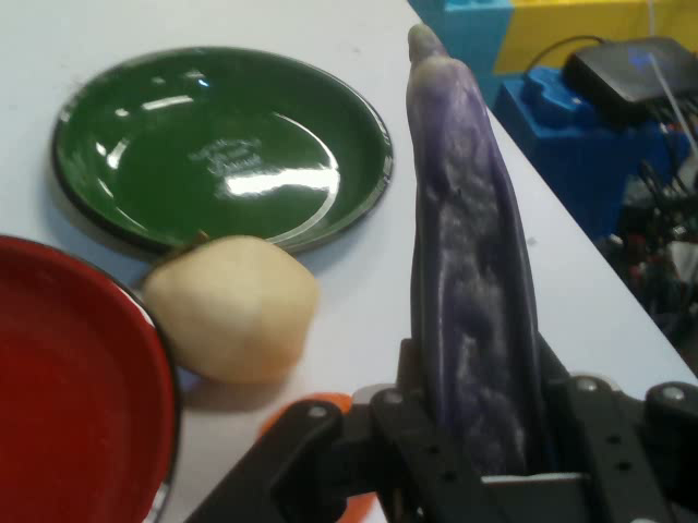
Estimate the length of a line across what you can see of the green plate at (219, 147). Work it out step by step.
True span: about 21.9 cm
Edge pixels: (52, 147), (390, 153)
Span in the image = sqrt((390 - 52)^2 + (153 - 147)^2) = 338 px
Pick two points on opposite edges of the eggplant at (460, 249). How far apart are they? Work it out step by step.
True span: about 2.8 cm
Edge pixels: (414, 251), (526, 247)
Span in the image = sqrt((526 - 414)^2 + (251 - 247)^2) = 112 px
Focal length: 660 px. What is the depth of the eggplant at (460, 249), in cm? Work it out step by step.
Distance from the camera = focal length * true span / span in the image = 660 * 2.8 / 112 = 16.5 cm
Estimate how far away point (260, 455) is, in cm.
12.1
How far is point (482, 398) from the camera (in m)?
0.153
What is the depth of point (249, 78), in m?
0.519
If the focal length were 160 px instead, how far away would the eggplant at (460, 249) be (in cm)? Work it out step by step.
Distance from the camera = focal length * true span / span in the image = 160 * 2.8 / 112 = 4.0 cm
